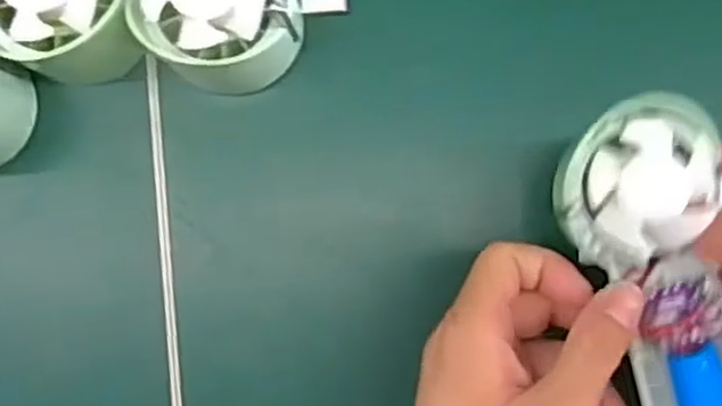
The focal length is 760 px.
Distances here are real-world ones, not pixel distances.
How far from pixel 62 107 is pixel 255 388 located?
15.6 cm

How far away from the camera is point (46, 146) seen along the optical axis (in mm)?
383

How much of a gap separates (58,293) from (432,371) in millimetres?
214

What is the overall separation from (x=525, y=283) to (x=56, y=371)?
248 millimetres

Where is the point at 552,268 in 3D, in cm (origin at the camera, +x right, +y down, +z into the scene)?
(7.9, 2.7, 30.3)

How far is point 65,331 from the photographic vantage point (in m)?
0.407

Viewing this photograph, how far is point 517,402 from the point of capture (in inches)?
10.37

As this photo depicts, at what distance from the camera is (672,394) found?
0.915 ft

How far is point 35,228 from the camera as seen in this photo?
398 millimetres

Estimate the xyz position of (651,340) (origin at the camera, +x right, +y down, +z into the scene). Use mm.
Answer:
(114, 54, 282)

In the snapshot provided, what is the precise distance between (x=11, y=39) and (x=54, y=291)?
13.1 cm

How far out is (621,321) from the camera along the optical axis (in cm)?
26.8

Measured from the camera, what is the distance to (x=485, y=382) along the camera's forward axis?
0.269 meters

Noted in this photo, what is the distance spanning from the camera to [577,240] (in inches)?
11.36

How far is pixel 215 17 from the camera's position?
1.040 ft

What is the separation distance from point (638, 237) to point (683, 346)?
0.161ft

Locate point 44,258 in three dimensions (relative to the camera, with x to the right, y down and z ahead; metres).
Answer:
(-0.153, 0.029, 0.403)

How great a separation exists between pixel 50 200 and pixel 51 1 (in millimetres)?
108
